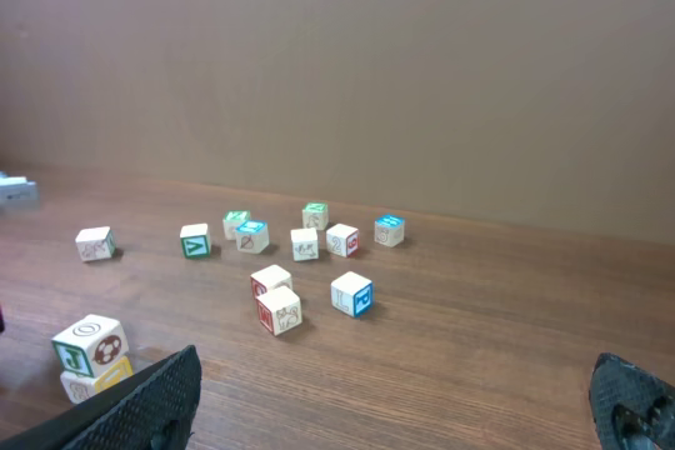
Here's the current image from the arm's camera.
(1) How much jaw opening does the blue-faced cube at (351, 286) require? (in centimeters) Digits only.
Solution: 4.5
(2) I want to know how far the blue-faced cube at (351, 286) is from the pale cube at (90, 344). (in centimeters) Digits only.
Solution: 20.8
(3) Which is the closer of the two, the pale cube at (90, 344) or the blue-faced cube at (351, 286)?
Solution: pale cube
